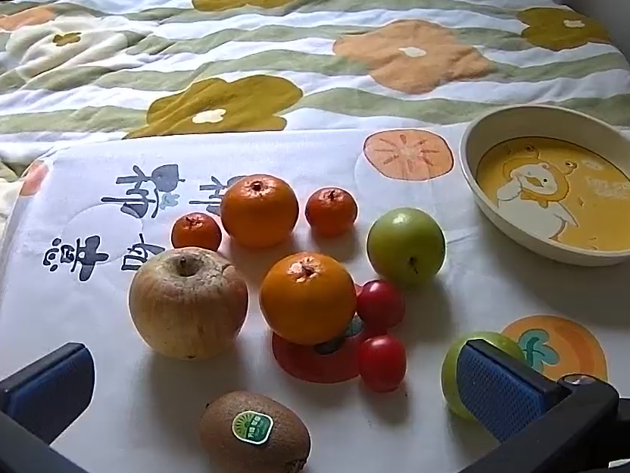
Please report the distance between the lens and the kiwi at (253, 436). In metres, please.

about 0.281 m

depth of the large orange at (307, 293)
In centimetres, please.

about 34.2 cm

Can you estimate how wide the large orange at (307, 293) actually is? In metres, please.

about 0.060 m

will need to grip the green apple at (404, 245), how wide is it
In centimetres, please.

about 5.5 cm

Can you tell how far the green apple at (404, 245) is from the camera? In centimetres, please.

about 37.1 cm

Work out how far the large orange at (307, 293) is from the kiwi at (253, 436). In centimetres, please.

about 9.7 cm

